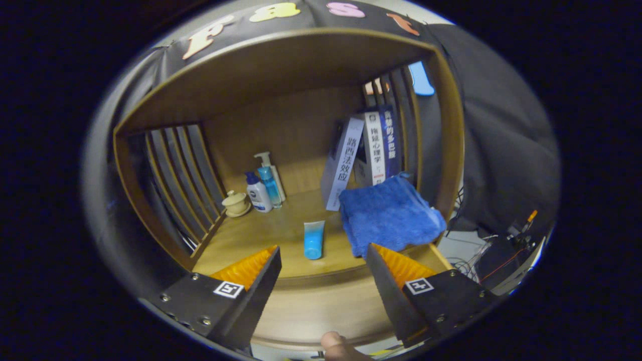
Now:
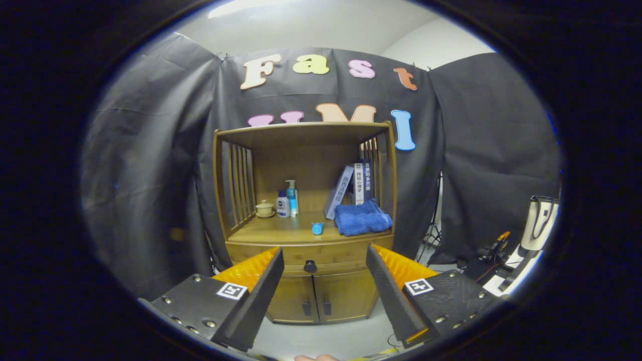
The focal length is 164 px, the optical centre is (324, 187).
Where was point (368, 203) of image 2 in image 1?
[395, 182]
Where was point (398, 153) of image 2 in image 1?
[419, 99]
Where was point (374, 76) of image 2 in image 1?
[364, 16]
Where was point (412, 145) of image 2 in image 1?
[431, 89]
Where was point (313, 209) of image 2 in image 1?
[306, 189]
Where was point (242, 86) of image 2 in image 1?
[184, 56]
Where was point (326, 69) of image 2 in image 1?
[296, 11]
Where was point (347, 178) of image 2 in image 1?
[355, 139]
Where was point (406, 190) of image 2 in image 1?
[429, 148]
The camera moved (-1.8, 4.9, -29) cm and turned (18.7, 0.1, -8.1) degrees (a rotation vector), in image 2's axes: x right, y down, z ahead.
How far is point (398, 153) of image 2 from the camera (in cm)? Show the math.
In image 1: (419, 99)
Lens distortion: too large to triangulate
Depth ≈ 93.3 cm
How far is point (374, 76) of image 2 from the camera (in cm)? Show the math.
In image 1: (364, 16)
Lens distortion: too large to triangulate
Depth ≈ 86.2 cm
